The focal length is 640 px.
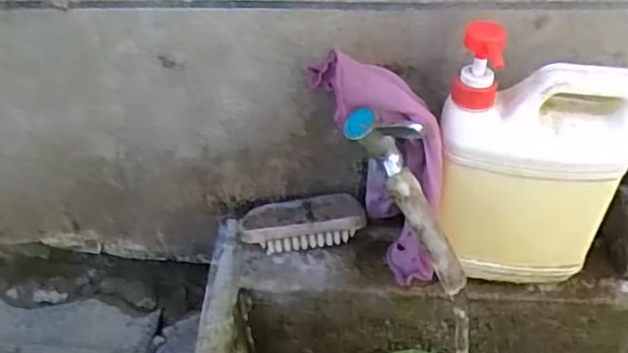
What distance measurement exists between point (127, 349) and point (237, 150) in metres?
0.260

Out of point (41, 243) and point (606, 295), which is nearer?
point (606, 295)

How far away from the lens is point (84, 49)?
544 mm

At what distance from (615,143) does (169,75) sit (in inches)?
14.63

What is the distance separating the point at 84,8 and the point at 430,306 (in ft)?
1.337

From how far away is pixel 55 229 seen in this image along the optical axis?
750 millimetres

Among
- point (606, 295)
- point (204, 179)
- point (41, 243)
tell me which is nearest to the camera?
point (606, 295)

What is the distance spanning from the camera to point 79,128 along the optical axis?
0.615m

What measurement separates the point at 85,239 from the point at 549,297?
0.516m

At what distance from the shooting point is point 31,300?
76.4cm

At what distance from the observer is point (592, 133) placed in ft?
1.601

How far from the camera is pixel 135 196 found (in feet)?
2.313

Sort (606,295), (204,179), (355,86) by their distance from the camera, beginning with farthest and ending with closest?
1. (204,179)
2. (606,295)
3. (355,86)

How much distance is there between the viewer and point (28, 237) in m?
0.766

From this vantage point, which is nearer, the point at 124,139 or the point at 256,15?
the point at 256,15

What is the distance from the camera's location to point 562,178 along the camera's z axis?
0.499 metres

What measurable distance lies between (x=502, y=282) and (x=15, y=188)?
1.703 feet

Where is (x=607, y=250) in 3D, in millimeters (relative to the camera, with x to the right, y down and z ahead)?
(291, 73, 635)

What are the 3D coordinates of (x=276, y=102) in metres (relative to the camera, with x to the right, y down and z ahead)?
(-0.034, -0.068, 0.583)

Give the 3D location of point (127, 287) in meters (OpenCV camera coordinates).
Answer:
(-0.227, 0.135, 0.778)

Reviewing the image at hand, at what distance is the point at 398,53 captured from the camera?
21.18 inches

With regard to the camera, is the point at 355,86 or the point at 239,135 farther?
the point at 239,135

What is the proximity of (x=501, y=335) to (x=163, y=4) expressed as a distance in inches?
17.63
